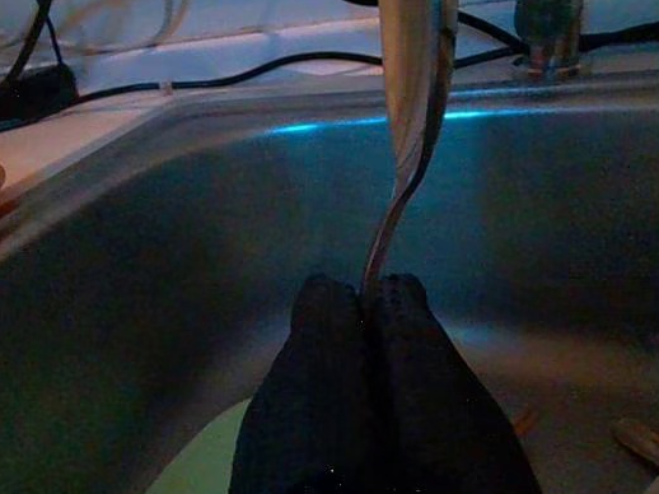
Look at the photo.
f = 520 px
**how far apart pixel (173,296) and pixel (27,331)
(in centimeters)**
9.3cm

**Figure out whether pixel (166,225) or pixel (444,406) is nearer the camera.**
pixel (444,406)

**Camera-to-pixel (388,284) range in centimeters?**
9.1cm

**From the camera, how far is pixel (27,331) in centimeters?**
23.3cm

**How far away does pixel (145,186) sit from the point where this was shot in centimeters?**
29.7cm

